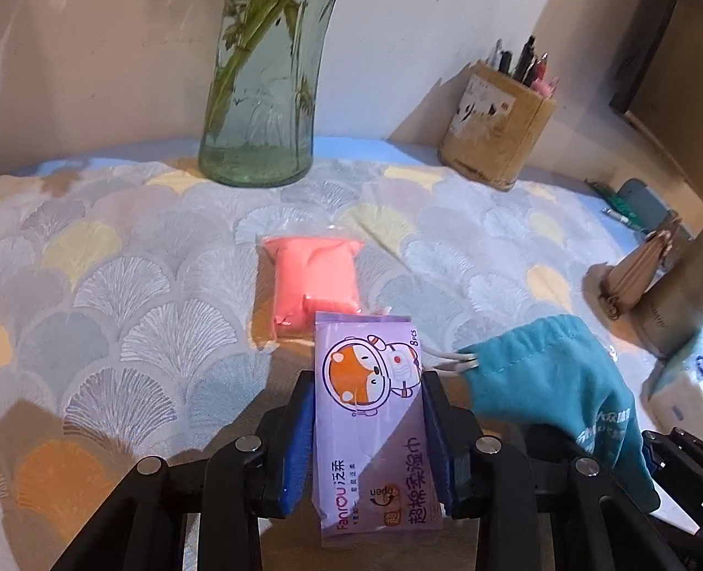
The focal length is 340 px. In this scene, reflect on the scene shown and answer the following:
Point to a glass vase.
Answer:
(260, 91)

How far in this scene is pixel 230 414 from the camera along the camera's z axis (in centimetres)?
12.5

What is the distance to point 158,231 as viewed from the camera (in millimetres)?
177

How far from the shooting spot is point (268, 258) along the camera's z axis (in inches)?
7.27

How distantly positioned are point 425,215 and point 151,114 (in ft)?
0.843

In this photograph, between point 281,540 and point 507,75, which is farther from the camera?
point 507,75

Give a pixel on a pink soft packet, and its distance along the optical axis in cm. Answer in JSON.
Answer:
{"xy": [314, 282], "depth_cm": 14.6}

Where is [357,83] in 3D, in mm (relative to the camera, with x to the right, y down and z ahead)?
(4, -196, 286)

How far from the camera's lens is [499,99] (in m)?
0.264

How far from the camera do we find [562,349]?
120mm

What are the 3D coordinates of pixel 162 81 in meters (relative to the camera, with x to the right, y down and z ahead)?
(-0.164, -0.175, 0.218)

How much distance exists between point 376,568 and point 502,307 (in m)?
0.172

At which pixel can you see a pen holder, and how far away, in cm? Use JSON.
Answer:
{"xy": [496, 140], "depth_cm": 28.9}

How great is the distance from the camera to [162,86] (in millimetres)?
221

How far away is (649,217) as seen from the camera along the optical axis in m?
0.471

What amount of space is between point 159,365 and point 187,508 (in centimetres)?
8.0

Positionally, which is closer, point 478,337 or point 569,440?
point 569,440

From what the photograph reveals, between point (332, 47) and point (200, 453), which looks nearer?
point (200, 453)

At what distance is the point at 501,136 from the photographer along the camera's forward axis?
285 mm

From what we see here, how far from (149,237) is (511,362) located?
199 mm
